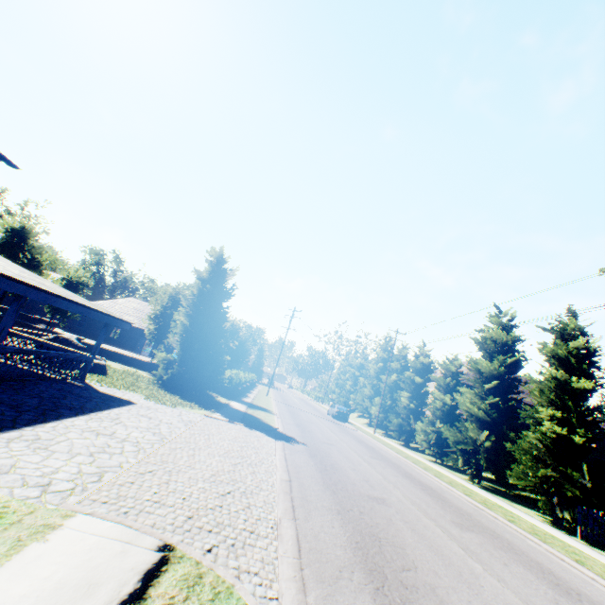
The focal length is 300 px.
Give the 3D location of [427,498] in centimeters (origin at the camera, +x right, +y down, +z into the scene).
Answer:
(475, 744, 1148)

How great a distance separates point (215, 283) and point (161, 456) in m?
15.1

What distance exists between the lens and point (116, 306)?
152ft

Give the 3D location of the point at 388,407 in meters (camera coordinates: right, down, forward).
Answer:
(10.13, 12.48, 35.81)

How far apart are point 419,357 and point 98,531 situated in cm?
3258

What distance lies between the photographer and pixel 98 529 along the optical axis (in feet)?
12.7

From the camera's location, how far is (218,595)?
135 inches

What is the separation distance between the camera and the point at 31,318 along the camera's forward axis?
33625 mm

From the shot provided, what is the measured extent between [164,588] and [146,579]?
0.22 metres

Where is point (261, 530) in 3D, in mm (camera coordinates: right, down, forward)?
(-715, 3968, 5258)

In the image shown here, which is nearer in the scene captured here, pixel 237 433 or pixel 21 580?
pixel 21 580

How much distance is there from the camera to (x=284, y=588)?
400 centimetres

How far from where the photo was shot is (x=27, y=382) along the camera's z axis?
1009cm

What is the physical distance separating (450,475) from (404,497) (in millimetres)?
10671

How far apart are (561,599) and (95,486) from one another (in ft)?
31.3

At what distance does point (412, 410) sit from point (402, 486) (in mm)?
20060

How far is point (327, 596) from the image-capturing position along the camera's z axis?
13.5 ft

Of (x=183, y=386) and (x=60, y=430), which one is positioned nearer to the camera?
(x=60, y=430)

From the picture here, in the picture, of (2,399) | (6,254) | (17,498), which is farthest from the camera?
(6,254)

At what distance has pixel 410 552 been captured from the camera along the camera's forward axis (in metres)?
6.30

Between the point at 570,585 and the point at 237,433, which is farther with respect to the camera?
the point at 237,433

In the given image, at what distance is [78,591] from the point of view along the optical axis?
115 inches

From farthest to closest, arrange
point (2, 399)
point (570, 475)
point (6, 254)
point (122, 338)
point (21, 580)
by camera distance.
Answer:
point (122, 338) > point (6, 254) > point (570, 475) > point (2, 399) > point (21, 580)
